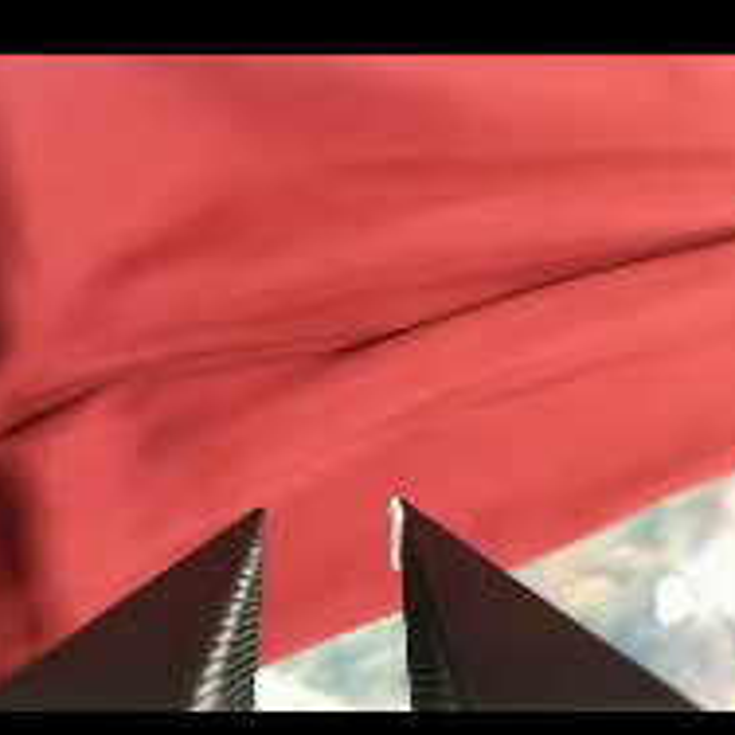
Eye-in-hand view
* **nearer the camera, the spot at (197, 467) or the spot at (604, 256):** The spot at (197, 467).
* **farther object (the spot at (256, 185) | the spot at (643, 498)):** The spot at (643, 498).
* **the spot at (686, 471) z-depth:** 42.2cm.
